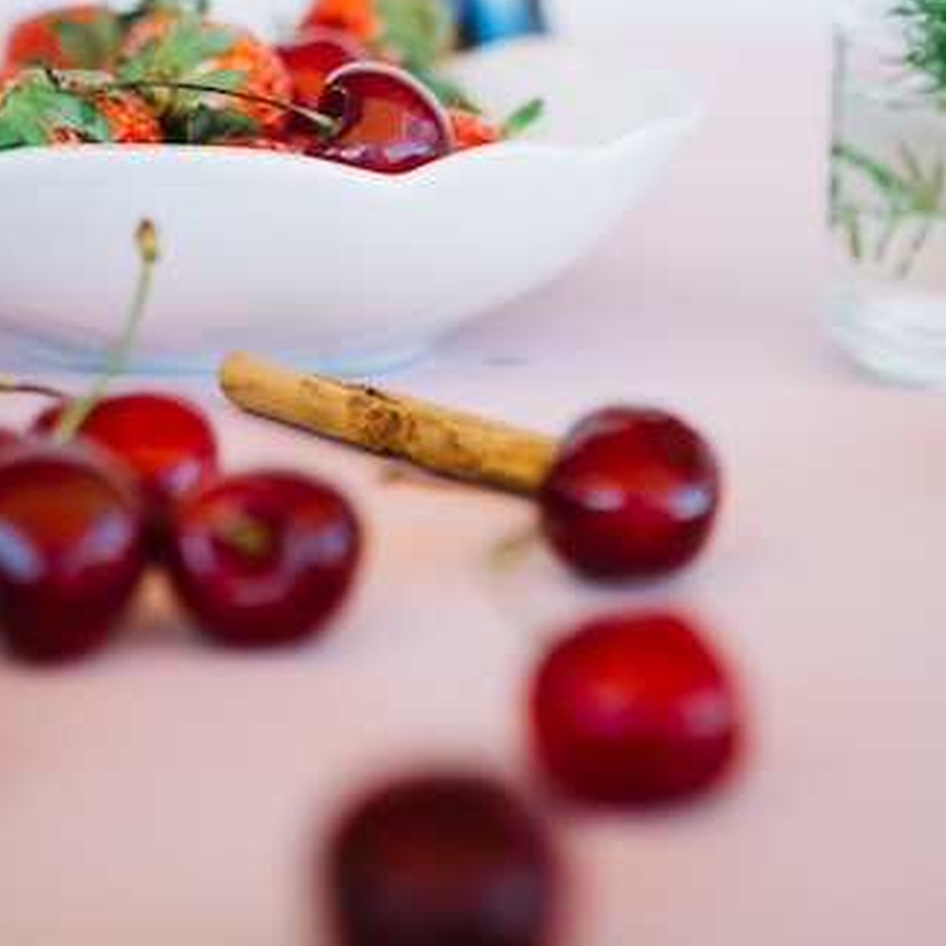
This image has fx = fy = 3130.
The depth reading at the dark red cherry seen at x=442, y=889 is 30.4 centimeters.
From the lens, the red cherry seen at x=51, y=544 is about 35.6 centimeters away.
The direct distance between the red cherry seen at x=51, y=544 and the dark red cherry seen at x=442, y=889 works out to 7.4 centimeters.
